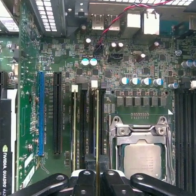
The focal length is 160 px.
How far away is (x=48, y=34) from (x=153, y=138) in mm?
166

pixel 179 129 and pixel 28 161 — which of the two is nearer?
pixel 28 161

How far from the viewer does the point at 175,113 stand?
0.201 meters

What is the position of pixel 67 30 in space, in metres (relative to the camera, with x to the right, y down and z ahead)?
(-0.036, -0.078, 0.185)

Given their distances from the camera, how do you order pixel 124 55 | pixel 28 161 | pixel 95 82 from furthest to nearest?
pixel 124 55, pixel 95 82, pixel 28 161

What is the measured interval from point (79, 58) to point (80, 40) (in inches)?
0.86

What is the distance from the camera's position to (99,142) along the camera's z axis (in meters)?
0.183

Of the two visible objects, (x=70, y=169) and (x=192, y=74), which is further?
(x=192, y=74)

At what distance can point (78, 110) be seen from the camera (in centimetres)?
18.1

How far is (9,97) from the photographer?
0.110 meters

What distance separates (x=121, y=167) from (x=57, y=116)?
0.302 ft

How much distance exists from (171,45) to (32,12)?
162 millimetres

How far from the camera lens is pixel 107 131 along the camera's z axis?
0.186 m

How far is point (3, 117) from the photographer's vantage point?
10.7cm

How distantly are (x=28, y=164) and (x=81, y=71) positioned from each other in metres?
0.110

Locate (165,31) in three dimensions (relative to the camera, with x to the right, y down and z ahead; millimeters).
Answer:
(82, -80, 202)

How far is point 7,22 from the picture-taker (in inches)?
6.02

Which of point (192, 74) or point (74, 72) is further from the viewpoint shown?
point (192, 74)

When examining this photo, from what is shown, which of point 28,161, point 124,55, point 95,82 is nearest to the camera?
point 28,161

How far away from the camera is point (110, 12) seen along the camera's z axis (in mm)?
172

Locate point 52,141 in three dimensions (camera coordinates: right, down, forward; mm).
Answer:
(-50, 48, 176)

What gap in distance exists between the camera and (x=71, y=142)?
17.8cm

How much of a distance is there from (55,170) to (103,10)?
0.181 meters
